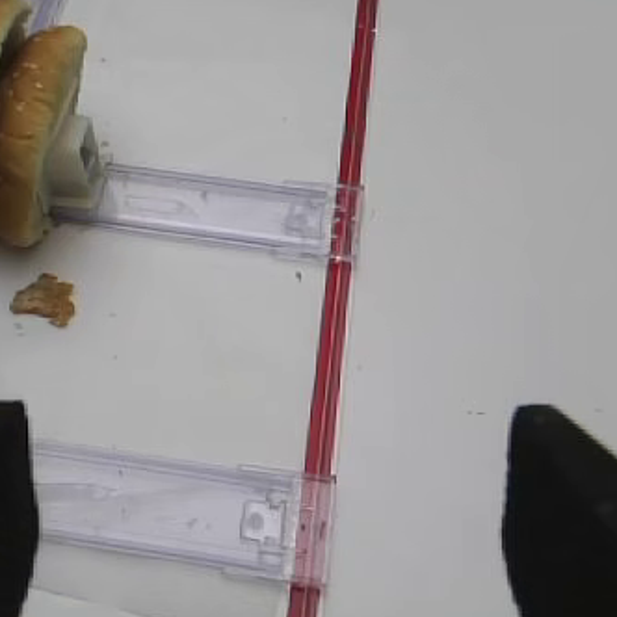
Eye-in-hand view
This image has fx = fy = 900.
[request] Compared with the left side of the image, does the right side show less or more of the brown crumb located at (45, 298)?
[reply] less
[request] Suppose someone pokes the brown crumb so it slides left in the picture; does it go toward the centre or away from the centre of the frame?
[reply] away from the centre
